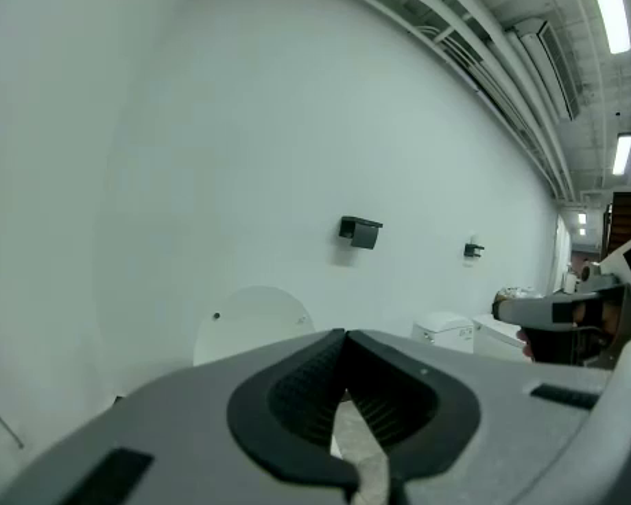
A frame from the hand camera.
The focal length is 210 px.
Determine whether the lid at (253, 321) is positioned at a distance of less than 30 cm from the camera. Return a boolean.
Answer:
False
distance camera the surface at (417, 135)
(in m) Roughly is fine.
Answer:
1.05 m.
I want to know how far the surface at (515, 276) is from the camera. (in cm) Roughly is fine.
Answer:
197 cm.
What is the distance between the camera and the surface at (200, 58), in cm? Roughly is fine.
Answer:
60 cm.
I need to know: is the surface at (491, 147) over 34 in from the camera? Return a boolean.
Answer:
True
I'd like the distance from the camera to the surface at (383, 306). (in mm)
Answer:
1143 mm.
